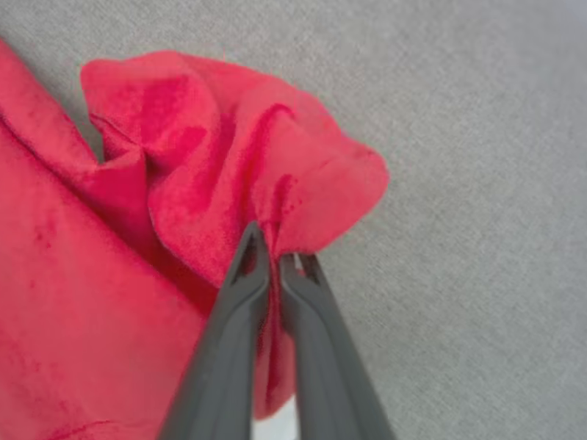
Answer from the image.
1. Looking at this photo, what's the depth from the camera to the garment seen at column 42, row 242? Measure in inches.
5.7 in.
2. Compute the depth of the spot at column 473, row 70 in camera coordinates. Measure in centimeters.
Roughly 23.5 cm.
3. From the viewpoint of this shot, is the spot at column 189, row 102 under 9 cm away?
Nope
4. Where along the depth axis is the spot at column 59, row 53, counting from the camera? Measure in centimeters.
18.1 cm from the camera.
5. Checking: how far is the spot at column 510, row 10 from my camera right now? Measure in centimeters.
The depth is 25.2 cm.
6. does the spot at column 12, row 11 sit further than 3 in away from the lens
Yep
